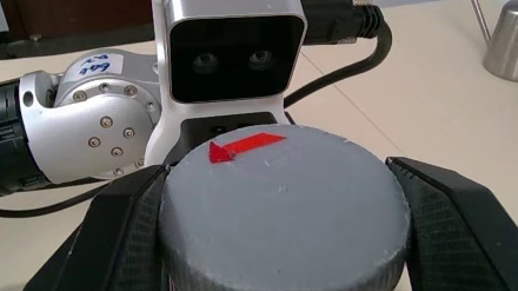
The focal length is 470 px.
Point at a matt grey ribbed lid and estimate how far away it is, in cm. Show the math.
Position in the image: (286, 236)
Endpoints: (162, 211), (405, 246)
Span in pixels = √((405 − 162)² + (246 − 211)²) = 246 px
Physical span ≈ 4.5 cm
Distance = focal length × physical span / span in pixels = 470 × 4.5 / 246 = 8.6 cm
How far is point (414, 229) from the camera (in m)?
0.090
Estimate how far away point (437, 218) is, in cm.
8.0
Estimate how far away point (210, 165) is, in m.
0.099
